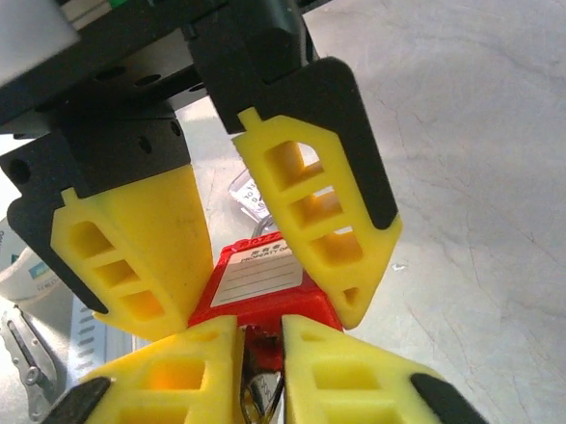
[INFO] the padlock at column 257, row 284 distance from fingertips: 15 millimeters
